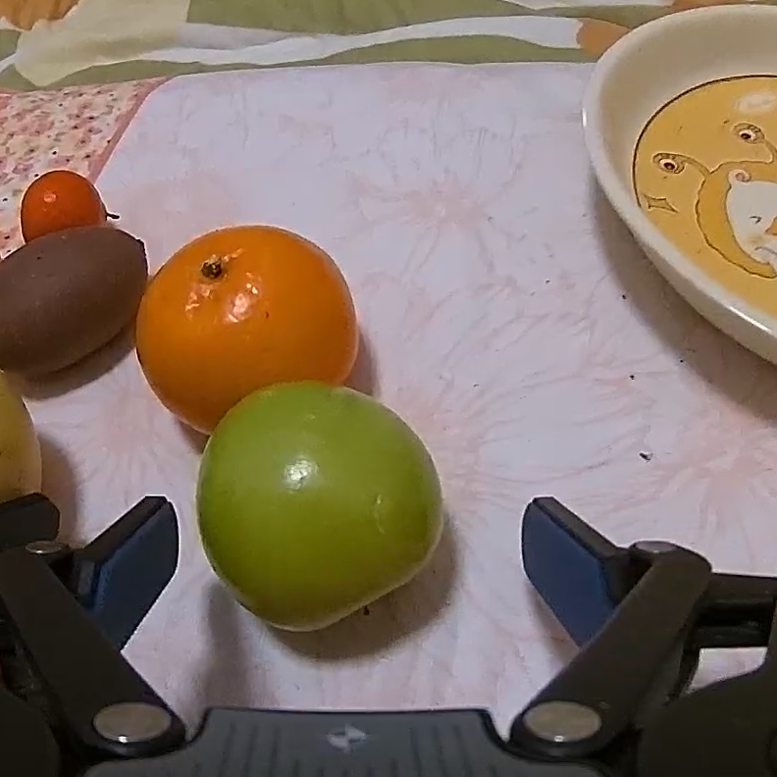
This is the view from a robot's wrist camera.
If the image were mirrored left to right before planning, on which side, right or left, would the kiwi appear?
right
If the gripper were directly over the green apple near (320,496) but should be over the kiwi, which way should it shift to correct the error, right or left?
left
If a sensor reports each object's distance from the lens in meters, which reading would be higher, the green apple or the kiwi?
the kiwi
